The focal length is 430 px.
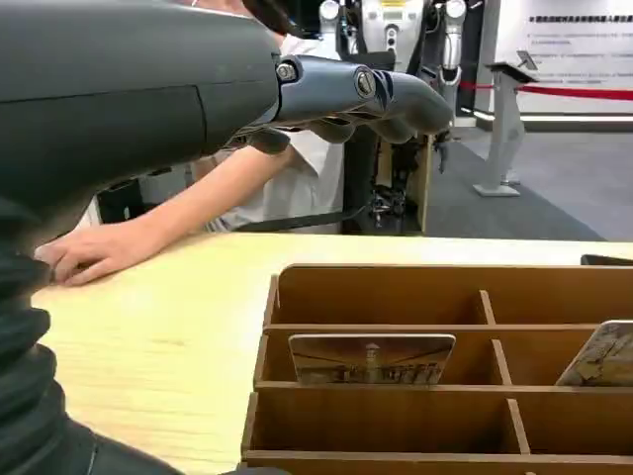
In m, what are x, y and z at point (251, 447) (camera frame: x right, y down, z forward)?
(-0.022, 0.071, 0.143)

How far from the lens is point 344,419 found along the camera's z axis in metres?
0.156

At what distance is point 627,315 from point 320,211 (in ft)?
1.928

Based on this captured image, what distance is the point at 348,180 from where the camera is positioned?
76.3cm

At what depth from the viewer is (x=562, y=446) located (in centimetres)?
15.3

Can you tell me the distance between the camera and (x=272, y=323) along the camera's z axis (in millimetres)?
182

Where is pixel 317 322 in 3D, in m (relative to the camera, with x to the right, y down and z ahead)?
(0.001, 0.039, 0.196)

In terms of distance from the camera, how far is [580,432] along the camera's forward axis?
0.489 feet

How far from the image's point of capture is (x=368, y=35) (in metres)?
1.617

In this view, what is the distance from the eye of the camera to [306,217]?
2.387 feet

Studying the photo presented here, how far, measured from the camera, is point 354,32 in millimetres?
1667

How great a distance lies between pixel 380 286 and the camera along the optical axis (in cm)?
18.6

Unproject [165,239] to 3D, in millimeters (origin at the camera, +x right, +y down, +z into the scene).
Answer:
(-187, 3, 537)
